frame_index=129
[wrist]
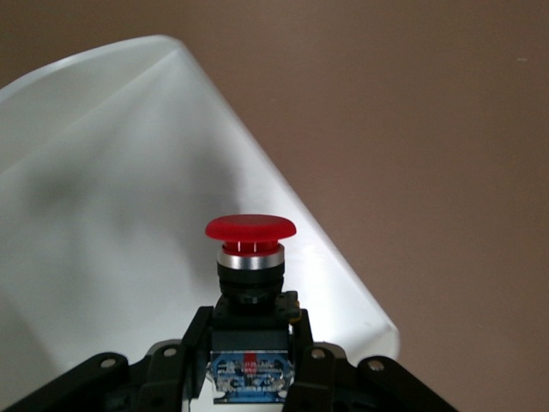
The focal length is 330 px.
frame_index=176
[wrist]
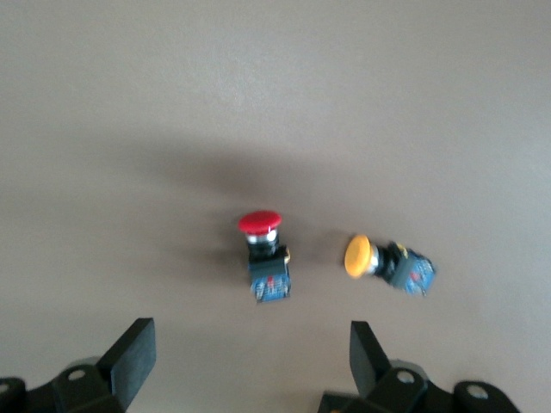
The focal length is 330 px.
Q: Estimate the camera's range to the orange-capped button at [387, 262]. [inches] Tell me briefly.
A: Depth: 12.1 inches.
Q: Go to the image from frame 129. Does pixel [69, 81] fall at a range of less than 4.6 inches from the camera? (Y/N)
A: N
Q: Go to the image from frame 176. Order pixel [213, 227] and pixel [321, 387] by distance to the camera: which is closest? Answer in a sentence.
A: The nearer one is pixel [213, 227].
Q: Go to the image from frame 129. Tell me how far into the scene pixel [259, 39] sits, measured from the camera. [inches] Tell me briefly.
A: Maybe 10.3 inches.
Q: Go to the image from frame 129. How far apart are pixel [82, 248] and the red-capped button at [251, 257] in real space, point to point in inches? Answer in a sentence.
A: They're about 6.0 inches apart.
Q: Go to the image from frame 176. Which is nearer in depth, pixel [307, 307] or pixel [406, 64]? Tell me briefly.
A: Pixel [406, 64], by the look of it.
